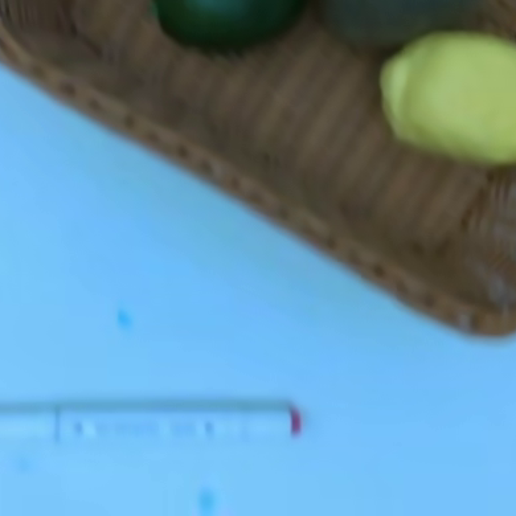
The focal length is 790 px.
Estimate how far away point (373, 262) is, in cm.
33.8
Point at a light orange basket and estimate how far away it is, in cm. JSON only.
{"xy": [476, 245], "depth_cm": 41.1}
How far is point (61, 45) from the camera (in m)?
0.364
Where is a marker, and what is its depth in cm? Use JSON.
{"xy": [106, 420], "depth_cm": 39.5}
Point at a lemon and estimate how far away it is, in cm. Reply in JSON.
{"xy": [470, 98], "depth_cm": 36.6}
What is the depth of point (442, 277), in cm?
37.6
